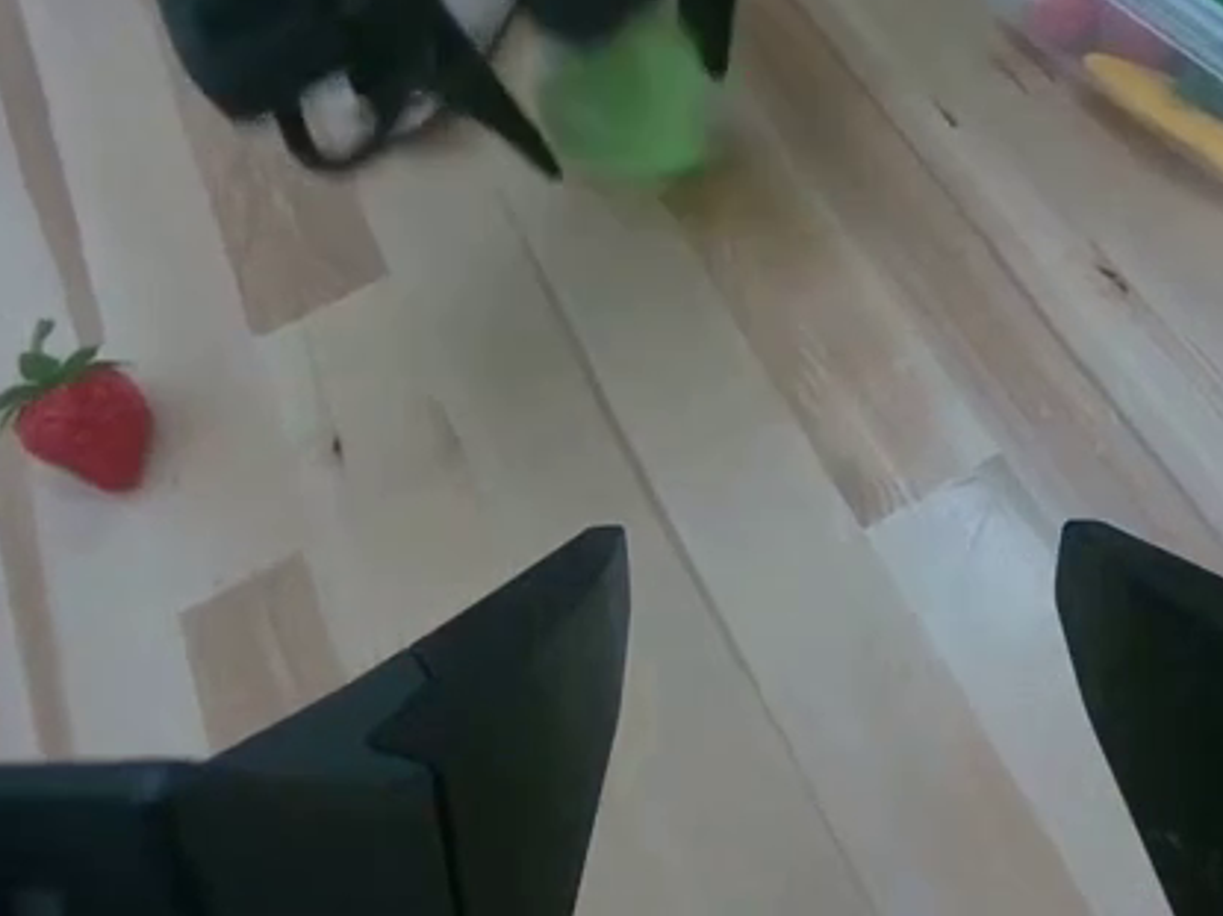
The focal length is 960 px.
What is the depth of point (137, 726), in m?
0.253
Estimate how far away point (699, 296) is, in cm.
29.1
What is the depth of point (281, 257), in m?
0.312
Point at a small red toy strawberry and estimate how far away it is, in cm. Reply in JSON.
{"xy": [75, 404], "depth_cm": 26.6}
